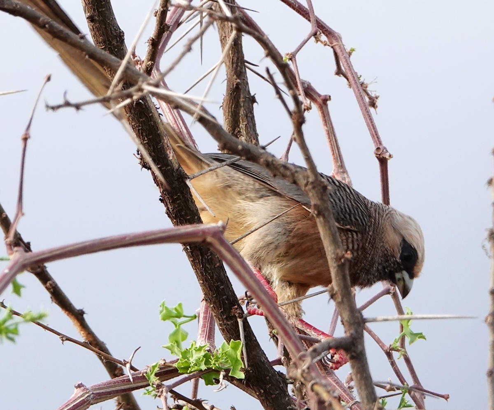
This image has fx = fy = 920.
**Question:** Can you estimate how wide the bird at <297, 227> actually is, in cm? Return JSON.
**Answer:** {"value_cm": 5.6}

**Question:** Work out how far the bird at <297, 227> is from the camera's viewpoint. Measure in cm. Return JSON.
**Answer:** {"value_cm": 38.0}

